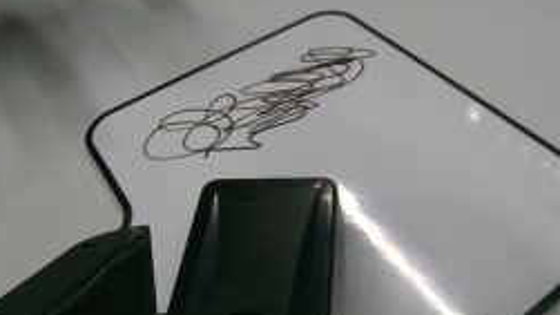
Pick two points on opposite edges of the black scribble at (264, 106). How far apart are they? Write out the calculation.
True span ≈ 11.9 cm
Opposite edges: (155, 157), (368, 60)
Span in the image = √((368 − 155)² + (157 − 60)²) = 234 px
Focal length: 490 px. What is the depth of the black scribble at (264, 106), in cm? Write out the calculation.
Distance from the camera = focal length × true span / span in the image = 490 × 11.9 / 234 = 24.9 cm
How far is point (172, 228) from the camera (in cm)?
20.0
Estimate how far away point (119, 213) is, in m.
0.21
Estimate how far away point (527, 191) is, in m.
0.20
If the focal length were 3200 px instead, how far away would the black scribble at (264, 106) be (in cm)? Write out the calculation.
Distance from the camera = focal length × true span / span in the image = 3200 × 11.9 / 234 = 162.7 cm
